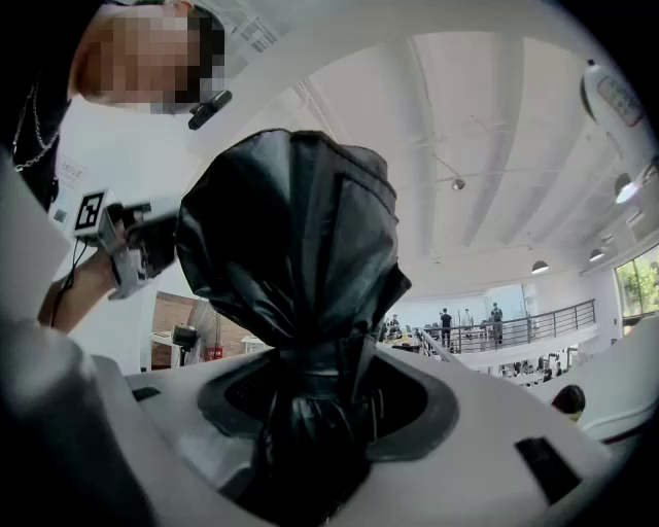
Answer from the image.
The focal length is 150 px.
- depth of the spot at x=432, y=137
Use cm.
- It's about 143.8 cm away.
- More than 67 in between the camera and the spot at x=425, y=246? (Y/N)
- Y.
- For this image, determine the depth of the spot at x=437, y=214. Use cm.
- The camera is 292.3 cm from the spot at x=437, y=214.
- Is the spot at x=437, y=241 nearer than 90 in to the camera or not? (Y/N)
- N.
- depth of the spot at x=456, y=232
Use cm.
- It's about 341.4 cm away.
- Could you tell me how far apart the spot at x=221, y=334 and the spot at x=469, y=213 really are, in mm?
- It's about 5788 mm.
